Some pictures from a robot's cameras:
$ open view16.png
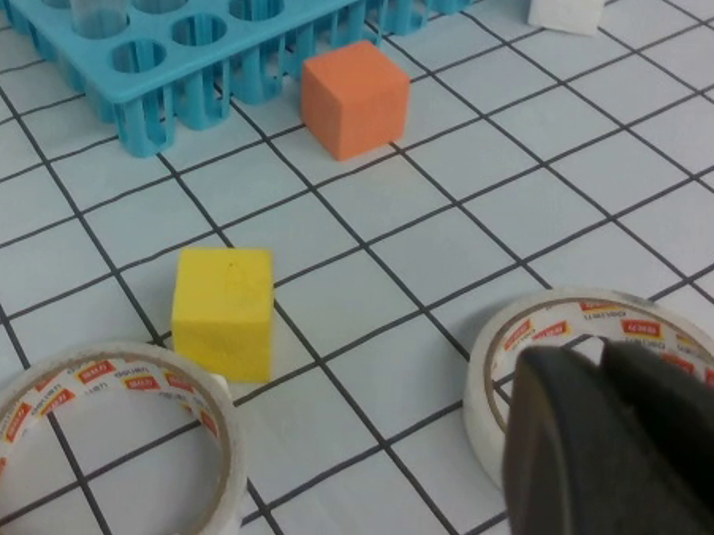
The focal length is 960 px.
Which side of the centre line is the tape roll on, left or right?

left

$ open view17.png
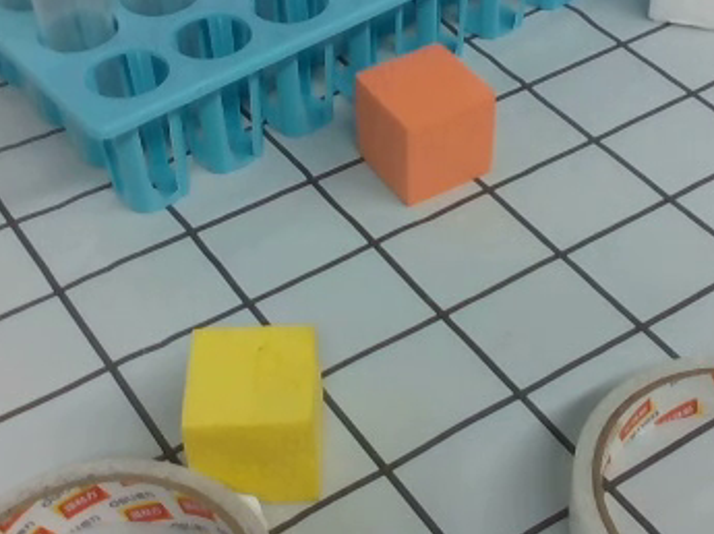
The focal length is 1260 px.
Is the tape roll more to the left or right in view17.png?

right

